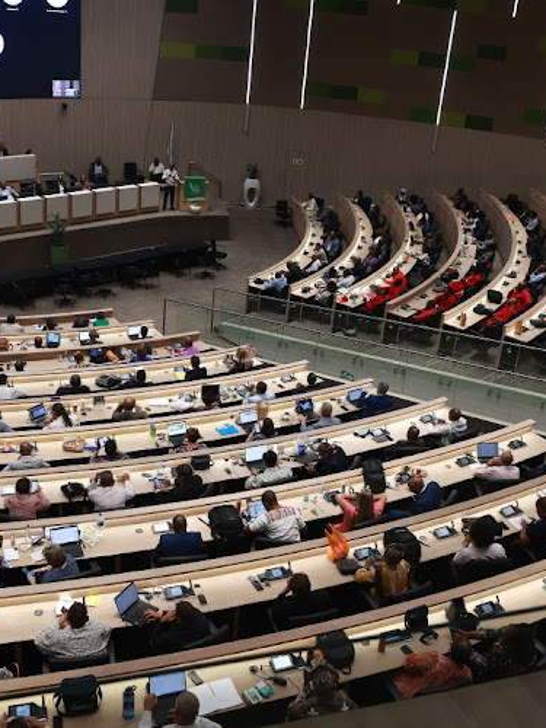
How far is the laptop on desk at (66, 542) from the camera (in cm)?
717.2
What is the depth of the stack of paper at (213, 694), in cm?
386.5
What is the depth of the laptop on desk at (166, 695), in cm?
349.6
